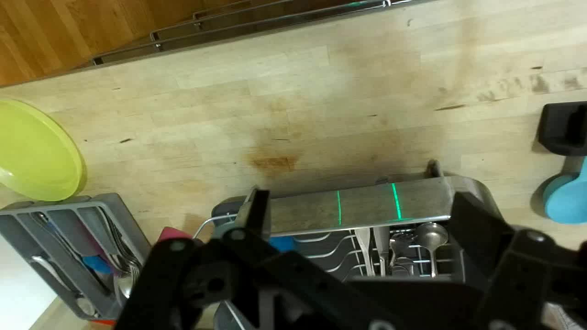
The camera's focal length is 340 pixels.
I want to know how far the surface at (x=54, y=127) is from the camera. I'd say 19.4 in.
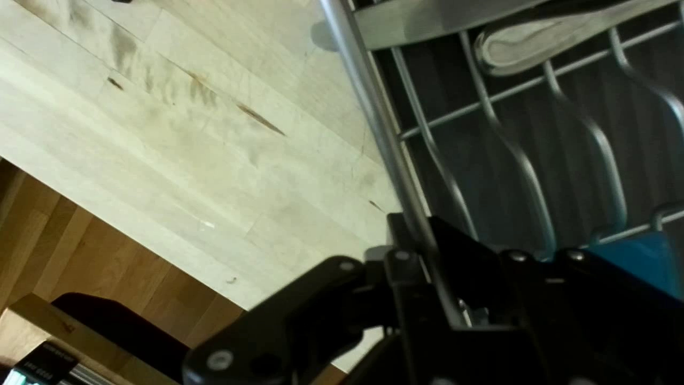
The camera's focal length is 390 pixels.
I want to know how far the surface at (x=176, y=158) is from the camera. I'd say 9.6 in.
